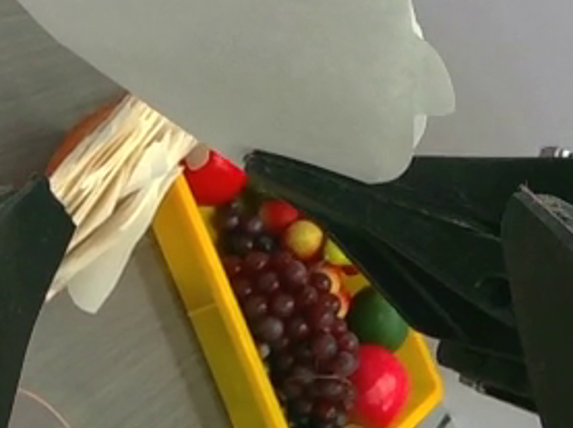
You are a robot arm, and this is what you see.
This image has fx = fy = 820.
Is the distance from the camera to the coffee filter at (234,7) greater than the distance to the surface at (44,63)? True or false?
False

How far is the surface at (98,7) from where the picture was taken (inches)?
Estimated at 7.1in.

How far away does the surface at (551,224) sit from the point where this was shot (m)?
0.128m or so.

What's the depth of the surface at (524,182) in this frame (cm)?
About 19.9cm from the camera.

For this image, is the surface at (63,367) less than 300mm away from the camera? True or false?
False

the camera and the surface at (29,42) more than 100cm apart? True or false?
False

